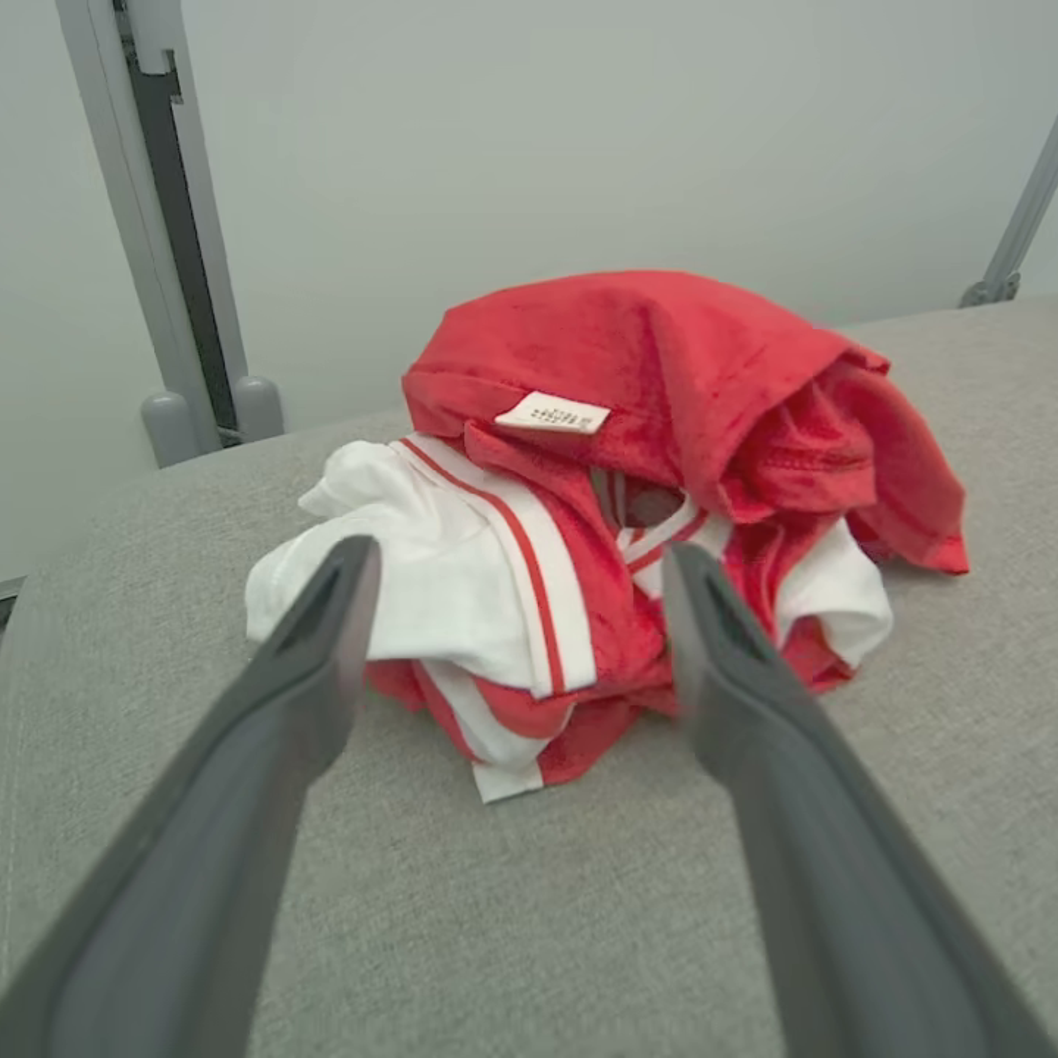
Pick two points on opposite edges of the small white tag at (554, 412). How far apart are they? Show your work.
Real size ~ 2.8 cm
Edge pixels: (513, 408), (604, 418)
Size in the image = sqrt((604 - 513)**2 + (418 - 408)**2) = 92 px
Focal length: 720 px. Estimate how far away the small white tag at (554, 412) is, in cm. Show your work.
Distance = focal length * real size / size in the image = 720 * 2.8 / 92 = 21.9 cm
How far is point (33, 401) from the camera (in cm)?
58.2
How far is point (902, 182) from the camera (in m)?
0.849
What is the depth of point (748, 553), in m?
0.202
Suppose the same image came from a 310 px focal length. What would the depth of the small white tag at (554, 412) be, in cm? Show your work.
Distance = focal length * real size / size in the image = 310 * 2.8 / 92 = 9.4 cm
